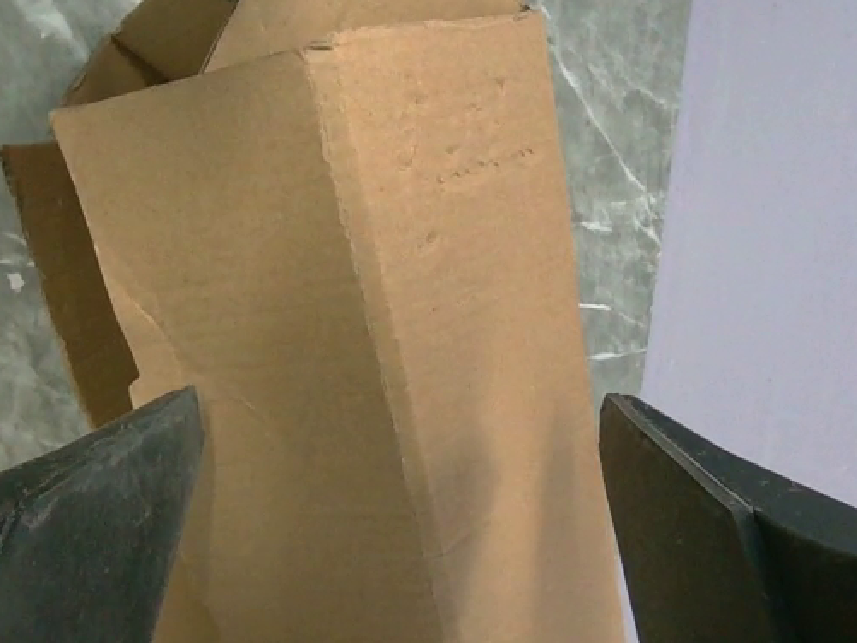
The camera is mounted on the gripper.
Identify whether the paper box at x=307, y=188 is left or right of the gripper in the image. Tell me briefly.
Left.
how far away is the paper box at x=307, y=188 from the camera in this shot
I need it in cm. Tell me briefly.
About 14.1 cm from the camera.
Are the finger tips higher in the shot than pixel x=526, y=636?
Yes.
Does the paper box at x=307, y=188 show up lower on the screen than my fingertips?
No.
